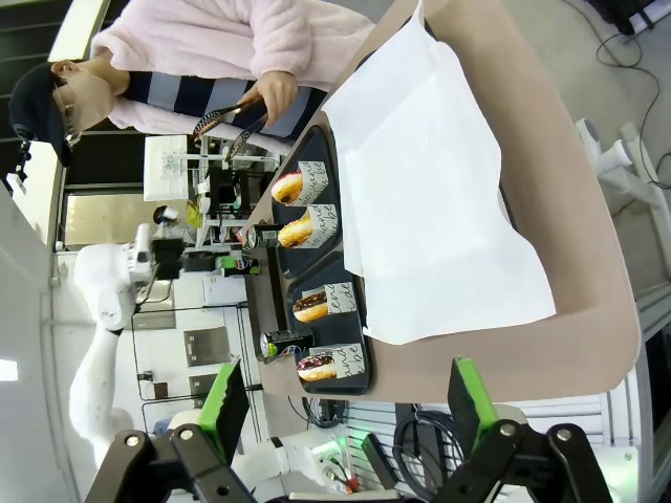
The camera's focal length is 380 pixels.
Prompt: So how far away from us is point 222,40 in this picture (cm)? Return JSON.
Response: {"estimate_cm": 62.2}

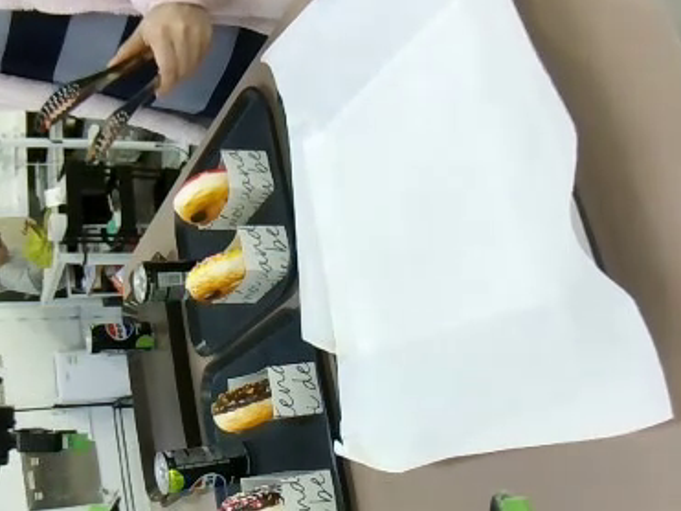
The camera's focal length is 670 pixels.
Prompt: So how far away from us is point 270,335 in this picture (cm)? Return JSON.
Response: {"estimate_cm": 69.9}

